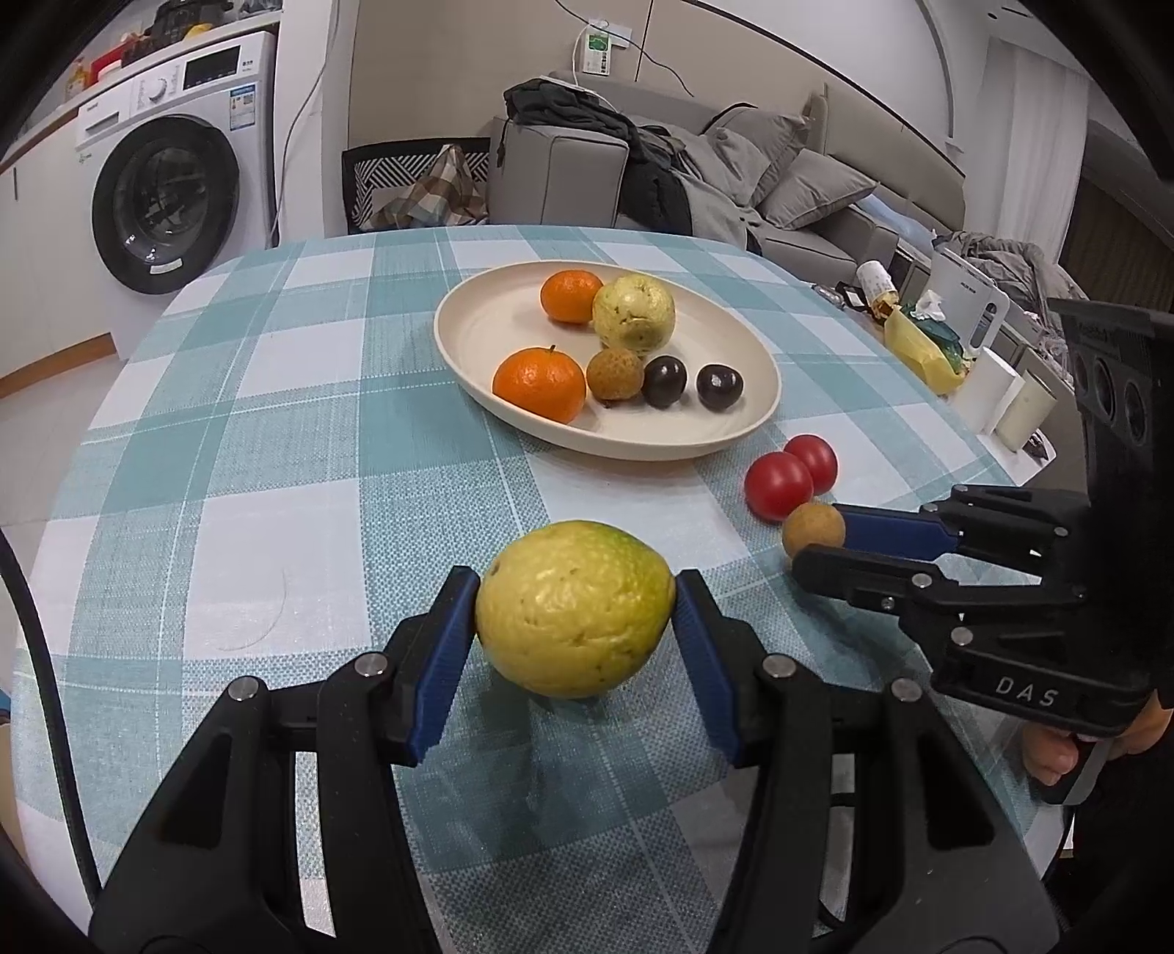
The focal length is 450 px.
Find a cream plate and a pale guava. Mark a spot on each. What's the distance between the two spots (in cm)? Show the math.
Cream plate: at (491, 316), depth ≈ 27.1 cm
Pale guava: at (577, 601), depth ≈ 9.6 cm
Offset in the image plane ≈ 13.2 cm
Depth offset = 27.1 - 9.6 = 17.5 cm
Straight-line distance = sqrt(offset in the image plane^2 + depth offset^2) = sqrt(13.2^2 + 17.5^2) = 21.9 cm
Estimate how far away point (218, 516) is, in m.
0.145
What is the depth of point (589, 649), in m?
0.094
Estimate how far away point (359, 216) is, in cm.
130.0
